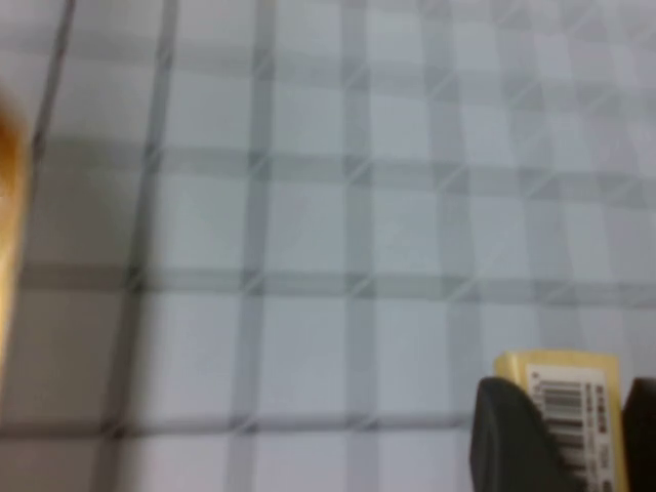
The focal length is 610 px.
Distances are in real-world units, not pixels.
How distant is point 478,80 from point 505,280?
115 mm

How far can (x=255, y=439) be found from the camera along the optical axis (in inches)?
8.76

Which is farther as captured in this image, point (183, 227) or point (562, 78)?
point (562, 78)

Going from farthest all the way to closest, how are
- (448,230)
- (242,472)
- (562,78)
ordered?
(562,78) > (448,230) > (242,472)

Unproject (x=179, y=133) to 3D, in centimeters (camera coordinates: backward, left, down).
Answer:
(-26.6, 6.0, -5.1)

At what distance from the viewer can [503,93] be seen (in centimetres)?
33.0

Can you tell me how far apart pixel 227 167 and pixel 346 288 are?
0.073m

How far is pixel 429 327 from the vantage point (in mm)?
260

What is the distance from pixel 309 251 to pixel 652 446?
0.168 metres

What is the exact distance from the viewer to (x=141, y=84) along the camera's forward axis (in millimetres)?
271

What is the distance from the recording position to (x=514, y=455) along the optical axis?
3.43 inches

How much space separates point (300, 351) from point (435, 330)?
60 millimetres

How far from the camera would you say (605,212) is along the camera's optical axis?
1.028 ft

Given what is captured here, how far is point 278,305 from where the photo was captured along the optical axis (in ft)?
0.804

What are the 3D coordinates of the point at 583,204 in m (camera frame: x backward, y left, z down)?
(-0.312, -0.133, -0.024)

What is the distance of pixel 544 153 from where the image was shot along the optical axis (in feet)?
1.050
